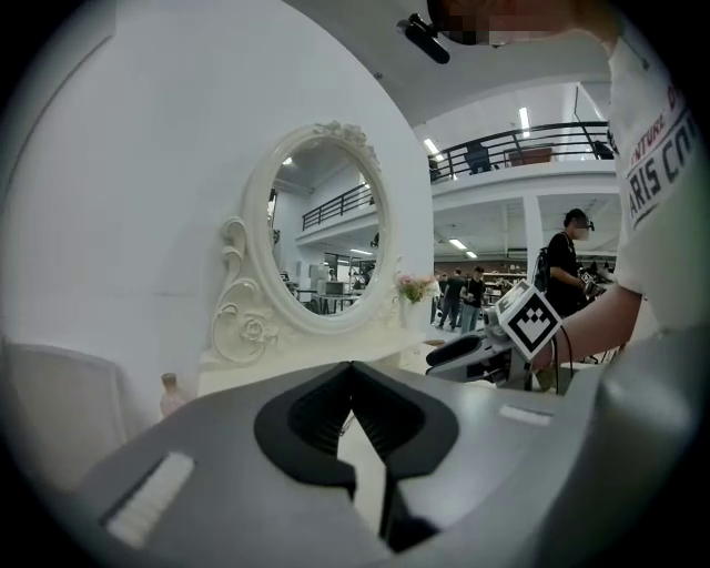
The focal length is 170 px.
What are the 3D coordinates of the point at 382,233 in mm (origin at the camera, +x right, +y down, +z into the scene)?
(124, -194, 670)

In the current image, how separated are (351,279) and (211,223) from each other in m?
0.437

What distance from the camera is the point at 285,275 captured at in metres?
0.409

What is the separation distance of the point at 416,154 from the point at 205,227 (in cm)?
123.6

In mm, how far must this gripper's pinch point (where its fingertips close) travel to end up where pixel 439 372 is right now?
163

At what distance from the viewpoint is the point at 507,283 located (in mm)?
4328

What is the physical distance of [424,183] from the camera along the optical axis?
99.1cm

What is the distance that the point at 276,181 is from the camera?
35.7cm

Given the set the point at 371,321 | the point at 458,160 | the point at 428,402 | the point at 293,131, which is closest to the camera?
the point at 428,402

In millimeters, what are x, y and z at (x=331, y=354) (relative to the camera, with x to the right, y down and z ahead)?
(-59, 210, 448)

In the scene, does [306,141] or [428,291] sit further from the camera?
[428,291]

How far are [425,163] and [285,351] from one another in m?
1.434

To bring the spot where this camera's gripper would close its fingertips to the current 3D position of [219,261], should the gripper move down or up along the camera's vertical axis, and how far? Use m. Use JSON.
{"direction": "up", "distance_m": 0.096}

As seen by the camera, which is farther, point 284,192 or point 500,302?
point 284,192

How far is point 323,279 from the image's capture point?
502 millimetres

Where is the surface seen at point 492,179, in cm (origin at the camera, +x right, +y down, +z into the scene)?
(231.8, -168.2, 203.8)

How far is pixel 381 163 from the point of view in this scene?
63.3cm

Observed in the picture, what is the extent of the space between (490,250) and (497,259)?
1.291 ft

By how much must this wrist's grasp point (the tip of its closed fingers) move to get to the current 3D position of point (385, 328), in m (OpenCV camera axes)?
(0.126, 0.142, 0.541)

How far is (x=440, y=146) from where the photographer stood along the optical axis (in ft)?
11.469

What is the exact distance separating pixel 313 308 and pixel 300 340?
0.095m

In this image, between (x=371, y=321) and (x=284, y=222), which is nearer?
(x=284, y=222)

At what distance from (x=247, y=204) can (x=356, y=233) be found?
37.4 cm

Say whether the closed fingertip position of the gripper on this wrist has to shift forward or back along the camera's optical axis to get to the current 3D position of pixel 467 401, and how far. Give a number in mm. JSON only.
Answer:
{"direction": "back", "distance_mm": 57}

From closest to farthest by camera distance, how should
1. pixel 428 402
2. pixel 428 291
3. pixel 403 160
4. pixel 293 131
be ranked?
1. pixel 428 402
2. pixel 293 131
3. pixel 428 291
4. pixel 403 160

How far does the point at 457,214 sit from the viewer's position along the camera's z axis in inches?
121.38

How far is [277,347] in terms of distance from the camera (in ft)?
1.228
